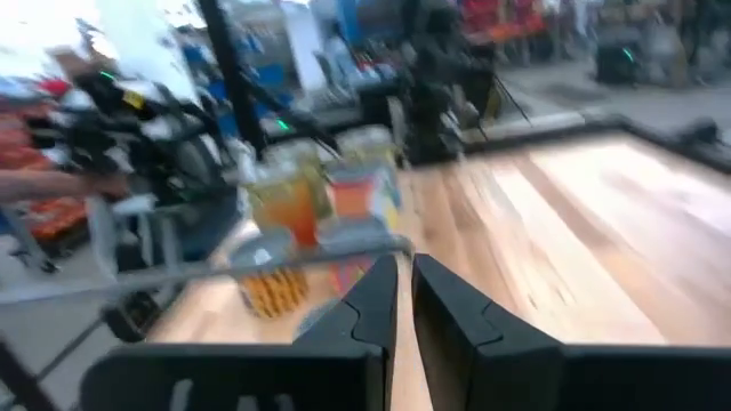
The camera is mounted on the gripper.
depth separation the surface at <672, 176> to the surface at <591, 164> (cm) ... 8.9
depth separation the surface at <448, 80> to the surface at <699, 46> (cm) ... 269.5
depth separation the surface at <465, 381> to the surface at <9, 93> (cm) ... 197.7
